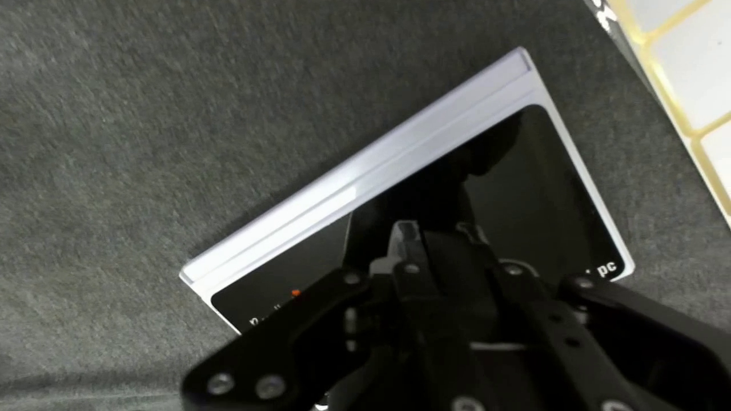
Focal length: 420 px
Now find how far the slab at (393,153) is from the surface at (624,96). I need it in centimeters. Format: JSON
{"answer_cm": 10.7}
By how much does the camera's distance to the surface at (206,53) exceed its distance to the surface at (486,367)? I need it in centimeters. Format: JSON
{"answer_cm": 9.7}
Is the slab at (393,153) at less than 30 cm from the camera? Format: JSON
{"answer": true}
